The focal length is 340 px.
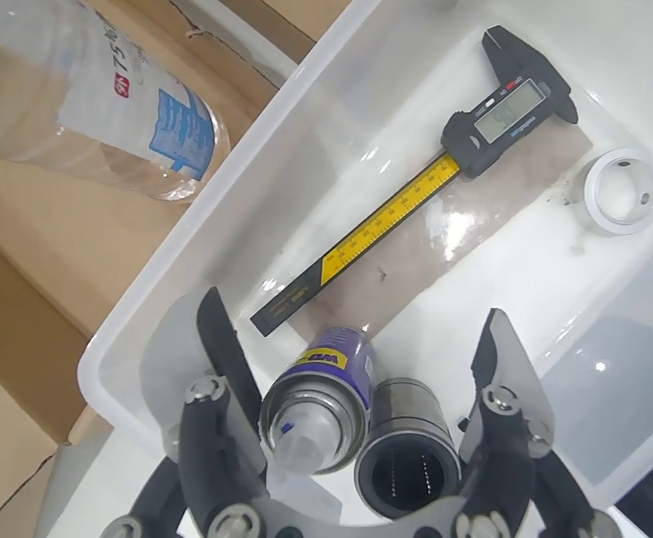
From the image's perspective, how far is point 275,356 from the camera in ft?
0.739

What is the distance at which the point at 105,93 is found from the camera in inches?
5.25

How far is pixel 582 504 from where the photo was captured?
0.063 meters

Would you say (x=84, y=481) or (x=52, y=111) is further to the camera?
(x=84, y=481)

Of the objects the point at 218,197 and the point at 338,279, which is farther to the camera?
the point at 338,279

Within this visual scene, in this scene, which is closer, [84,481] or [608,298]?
[608,298]

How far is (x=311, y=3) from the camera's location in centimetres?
22.0

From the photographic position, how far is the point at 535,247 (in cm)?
19.6

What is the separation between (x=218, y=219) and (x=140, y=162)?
0.059m

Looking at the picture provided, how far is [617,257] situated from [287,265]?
207 millimetres

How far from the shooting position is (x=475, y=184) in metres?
0.202

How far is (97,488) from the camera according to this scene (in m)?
0.251

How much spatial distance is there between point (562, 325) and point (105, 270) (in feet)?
1.014

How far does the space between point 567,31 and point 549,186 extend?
3.72 inches

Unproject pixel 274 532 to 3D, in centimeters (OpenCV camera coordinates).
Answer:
(-1.0, 4.8, 5.6)

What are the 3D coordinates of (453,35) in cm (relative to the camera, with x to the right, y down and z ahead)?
(7.5, -13.9, 20.3)

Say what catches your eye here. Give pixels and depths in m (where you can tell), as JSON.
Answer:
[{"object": "purple spray can", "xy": [319, 406]}, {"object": "white ring", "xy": [620, 191]}, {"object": "steel cylinder bearing", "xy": [407, 457], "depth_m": 0.145}]

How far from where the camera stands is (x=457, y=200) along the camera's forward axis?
0.204 metres
